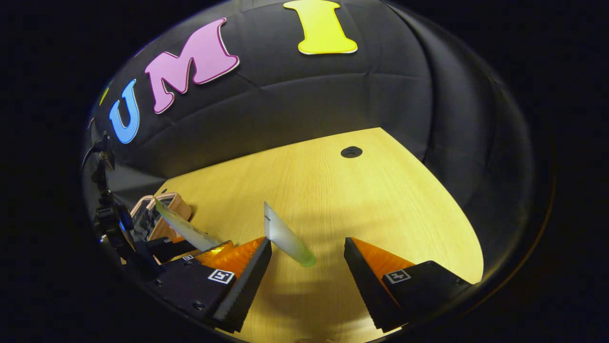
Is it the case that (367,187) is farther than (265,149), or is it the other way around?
(265,149)

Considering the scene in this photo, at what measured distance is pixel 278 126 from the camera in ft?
1.471

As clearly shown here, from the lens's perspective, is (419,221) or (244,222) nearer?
(419,221)

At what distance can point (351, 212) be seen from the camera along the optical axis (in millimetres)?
232

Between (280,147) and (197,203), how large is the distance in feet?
1.134

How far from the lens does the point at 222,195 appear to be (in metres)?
0.370

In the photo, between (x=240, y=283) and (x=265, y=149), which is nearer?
(x=240, y=283)

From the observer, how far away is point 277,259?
0.191 metres

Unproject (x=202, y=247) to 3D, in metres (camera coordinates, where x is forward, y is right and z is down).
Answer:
(0.163, -0.150, 0.118)

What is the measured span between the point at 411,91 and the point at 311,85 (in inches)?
13.73

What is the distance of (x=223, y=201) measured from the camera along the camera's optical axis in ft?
1.132

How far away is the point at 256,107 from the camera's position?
386 millimetres

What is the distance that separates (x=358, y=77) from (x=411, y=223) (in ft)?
1.409

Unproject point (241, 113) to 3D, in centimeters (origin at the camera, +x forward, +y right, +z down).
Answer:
(39.4, -18.8, -21.5)

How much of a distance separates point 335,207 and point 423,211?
0.499 ft

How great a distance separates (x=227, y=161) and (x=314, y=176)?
0.396 meters

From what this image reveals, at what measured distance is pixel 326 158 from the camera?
0.384m

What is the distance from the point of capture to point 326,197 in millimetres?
274

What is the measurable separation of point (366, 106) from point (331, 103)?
113mm

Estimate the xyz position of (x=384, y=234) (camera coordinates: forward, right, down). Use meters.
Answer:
(0.181, 0.112, 0.093)

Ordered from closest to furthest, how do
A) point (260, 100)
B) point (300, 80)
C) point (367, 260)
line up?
1. point (367, 260)
2. point (300, 80)
3. point (260, 100)

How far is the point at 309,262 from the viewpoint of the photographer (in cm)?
16.5

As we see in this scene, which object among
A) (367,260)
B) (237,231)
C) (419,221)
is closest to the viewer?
(367,260)
